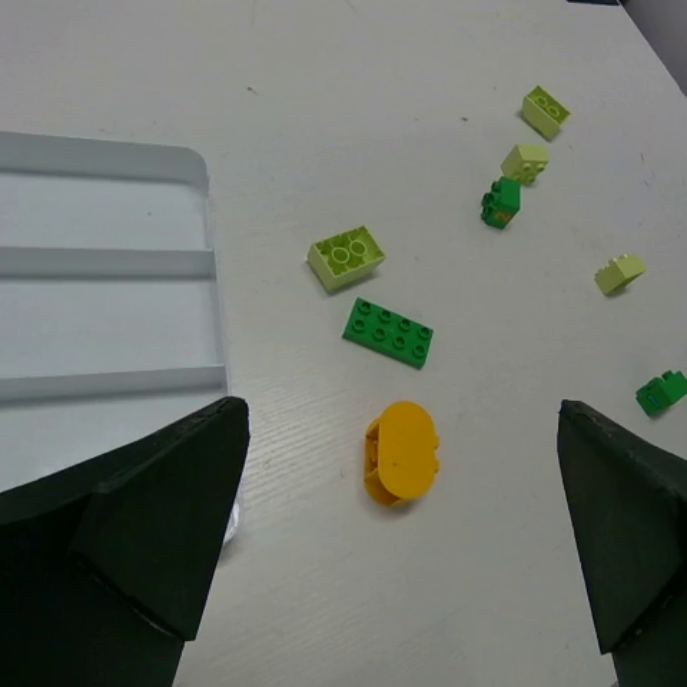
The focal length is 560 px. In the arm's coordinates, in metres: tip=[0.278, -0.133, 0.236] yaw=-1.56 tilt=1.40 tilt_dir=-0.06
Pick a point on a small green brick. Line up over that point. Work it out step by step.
Small green brick: pixel (375, 328)
Spot straight below the gripper: (265, 544)
Offset right in the picture ≈ 0.057 m
Offset up in the picture ≈ 0.153 m
Picture right, in the arm's axes = (cos(yaw), sin(yaw)) = (cos(-1.56), sin(-1.56)) = (0.011, -1.000)
Picture up, in the arm's axes = (-sin(yaw), cos(yaw)) = (1.000, 0.011)
Move = offset right × picture right + offset up × picture up = 0.057 × (0.011, -1.000) + 0.153 × (1.000, 0.011) = (0.154, -0.055) m
New position = tip + move = (0.278, -0.133) + (0.154, -0.055) = (0.432, -0.188) m
Length of the move = √(0.154² + (-0.055)²) = 0.164 m
Lined up to begin with (within 0.02 m)? 0.164 ≥ 0.02, so no
